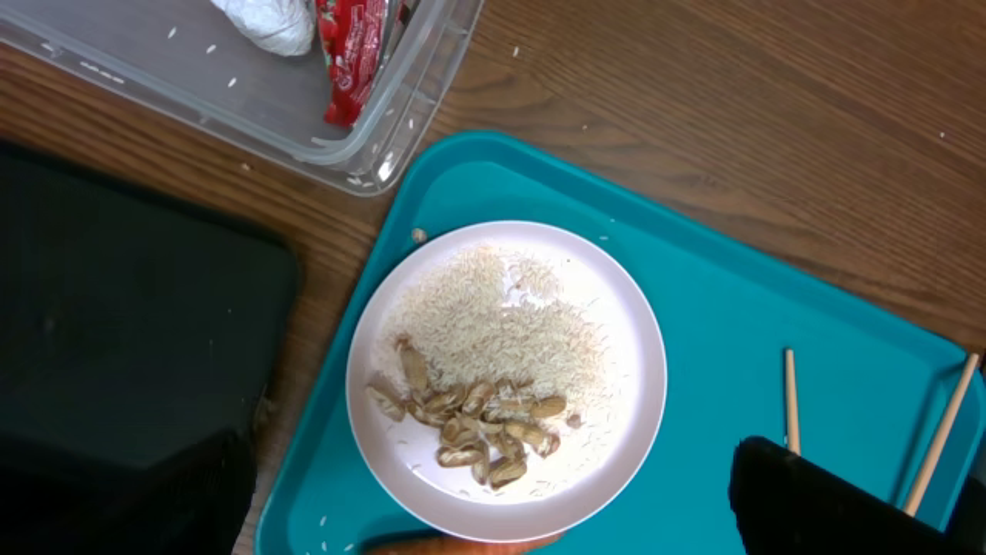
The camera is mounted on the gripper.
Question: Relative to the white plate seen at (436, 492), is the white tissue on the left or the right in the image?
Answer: left

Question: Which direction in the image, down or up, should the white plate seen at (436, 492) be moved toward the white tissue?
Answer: up

